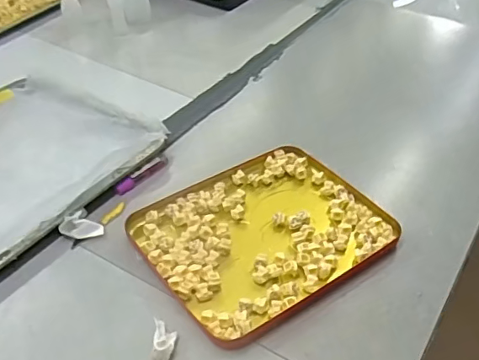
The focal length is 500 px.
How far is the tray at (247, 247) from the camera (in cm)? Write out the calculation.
Opposite edges: (169, 292), (346, 180)
Real size ≈ 22.9 cm
Size in pixels = sqrt((346 - 169)^2 + (292 - 180)^2) = 209 px
Depth = focal length * real size / size in pixels = 500 * 22.9 / 209 = 54.8 cm
